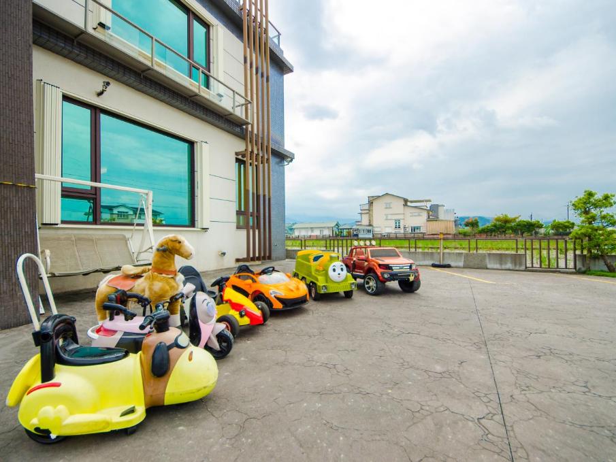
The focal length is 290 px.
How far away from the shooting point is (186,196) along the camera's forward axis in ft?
32.1

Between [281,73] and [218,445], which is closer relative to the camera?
[218,445]

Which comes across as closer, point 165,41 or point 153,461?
point 153,461

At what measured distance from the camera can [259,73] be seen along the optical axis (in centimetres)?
1275

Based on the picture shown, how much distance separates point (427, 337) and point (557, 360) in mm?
1435

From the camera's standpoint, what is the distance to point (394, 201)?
4981cm

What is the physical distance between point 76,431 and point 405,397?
102 inches

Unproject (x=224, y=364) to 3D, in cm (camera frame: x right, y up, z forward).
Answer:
(-97, -154, 335)

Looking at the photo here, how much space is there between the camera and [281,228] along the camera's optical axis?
14.3m

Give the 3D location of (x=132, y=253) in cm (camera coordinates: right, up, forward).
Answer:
(-424, -54, 689)

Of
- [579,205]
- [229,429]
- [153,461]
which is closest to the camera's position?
[153,461]

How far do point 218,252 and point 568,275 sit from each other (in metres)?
12.6

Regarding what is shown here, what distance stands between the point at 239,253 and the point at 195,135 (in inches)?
183

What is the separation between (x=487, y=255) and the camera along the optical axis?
12.9 meters

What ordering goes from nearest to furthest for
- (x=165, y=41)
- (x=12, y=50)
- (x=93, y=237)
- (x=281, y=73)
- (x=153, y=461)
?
(x=153, y=461)
(x=12, y=50)
(x=93, y=237)
(x=165, y=41)
(x=281, y=73)

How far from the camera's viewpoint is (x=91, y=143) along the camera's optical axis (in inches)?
279

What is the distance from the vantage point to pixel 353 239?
17.5m

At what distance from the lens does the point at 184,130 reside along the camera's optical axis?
946cm

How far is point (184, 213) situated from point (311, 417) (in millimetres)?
8676

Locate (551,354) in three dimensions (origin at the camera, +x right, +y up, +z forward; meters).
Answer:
(3.01, -1.54, 3.82)

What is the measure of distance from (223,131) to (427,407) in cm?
1088

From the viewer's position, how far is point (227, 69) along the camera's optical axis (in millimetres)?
11432

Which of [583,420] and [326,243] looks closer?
[583,420]
